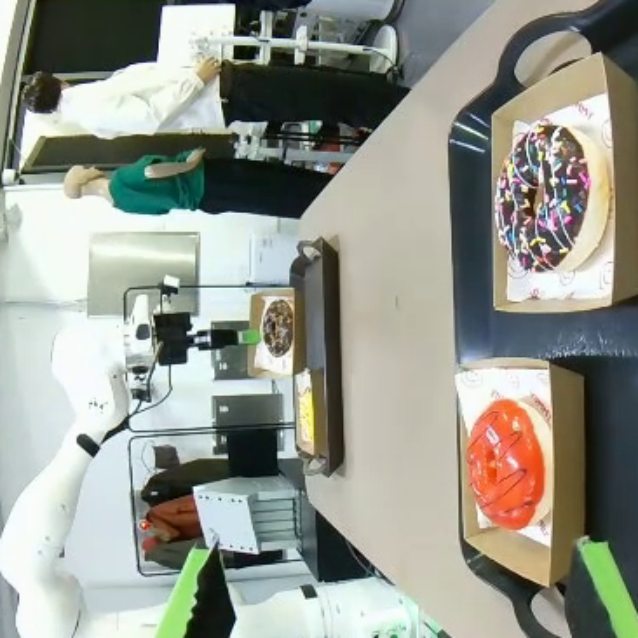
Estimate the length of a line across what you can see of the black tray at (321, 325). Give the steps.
True size ≈ 40.0 cm
Edges: (312, 241), (323, 474)
Apparent size = √((323 − 312)² + (474 − 241)²) = 233 px
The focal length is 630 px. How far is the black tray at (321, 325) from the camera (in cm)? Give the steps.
Depth = focal length × true size / apparent size = 630 × 40.0 / 233 = 108.2 cm
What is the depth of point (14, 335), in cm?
390.3
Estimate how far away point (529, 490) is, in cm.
41.0
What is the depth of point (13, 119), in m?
3.88
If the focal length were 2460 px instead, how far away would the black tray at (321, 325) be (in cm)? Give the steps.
Depth = focal length × true size / apparent size = 2460 × 40.0 / 233 = 422.3 cm
